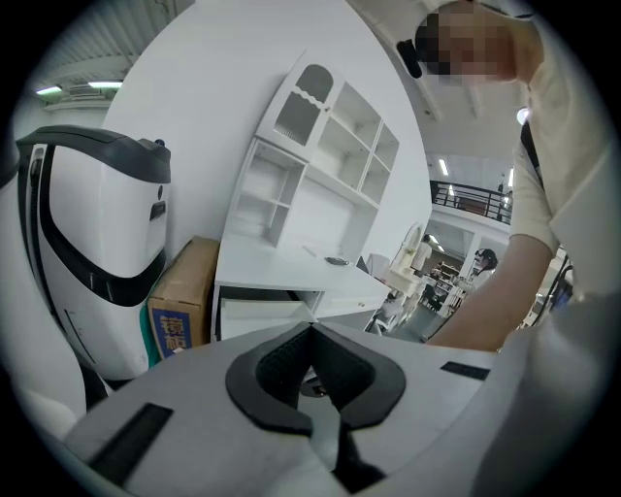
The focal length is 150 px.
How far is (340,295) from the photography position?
25.16 inches

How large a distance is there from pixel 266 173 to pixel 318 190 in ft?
1.35

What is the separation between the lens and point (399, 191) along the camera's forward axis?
1565 millimetres

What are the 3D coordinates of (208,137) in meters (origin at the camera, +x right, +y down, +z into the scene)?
(-0.581, -0.632, 0.604)

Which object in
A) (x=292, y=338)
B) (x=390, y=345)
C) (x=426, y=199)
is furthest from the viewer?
(x=426, y=199)

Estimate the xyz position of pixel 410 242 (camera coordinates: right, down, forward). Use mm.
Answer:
(1681, -113, 2178)

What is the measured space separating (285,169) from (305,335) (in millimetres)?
998

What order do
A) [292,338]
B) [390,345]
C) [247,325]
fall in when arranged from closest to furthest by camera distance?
1. [390,345]
2. [292,338]
3. [247,325]

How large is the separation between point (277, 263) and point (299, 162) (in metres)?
0.53

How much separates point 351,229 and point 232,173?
3.404 feet

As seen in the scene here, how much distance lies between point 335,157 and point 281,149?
1.852 ft

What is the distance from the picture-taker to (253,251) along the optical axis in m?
0.65

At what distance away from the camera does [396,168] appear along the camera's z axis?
140.5cm

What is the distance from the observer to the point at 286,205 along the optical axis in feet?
2.42

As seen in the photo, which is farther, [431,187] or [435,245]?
[435,245]

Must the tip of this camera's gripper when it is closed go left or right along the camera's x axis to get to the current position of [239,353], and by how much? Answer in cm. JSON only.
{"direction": "left", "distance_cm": 4.2}

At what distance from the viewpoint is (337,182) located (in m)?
0.87

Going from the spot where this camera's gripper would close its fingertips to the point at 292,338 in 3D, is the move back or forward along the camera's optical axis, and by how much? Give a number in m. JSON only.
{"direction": "back", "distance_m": 0.022}

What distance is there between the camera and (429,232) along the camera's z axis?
16.131ft

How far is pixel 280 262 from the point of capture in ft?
2.18

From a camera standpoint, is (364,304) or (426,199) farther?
(426,199)

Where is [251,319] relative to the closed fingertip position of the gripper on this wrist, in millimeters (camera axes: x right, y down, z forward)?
(-239, 225, 406)

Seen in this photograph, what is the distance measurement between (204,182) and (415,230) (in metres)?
2.79

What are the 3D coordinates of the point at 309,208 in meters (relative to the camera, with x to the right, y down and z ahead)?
(-0.014, -0.308, 1.079)

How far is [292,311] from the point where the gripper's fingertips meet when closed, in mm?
550

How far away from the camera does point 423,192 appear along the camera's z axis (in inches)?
75.96

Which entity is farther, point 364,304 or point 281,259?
point 364,304
